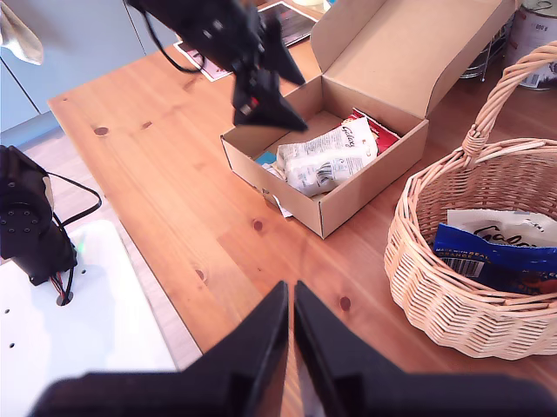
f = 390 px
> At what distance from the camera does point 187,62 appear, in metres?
0.853
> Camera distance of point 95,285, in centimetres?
49.3
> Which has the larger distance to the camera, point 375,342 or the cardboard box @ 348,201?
cardboard box @ 348,201
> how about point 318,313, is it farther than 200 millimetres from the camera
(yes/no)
no
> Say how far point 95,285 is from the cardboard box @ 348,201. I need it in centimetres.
33.1
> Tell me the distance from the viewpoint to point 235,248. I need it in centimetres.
50.5
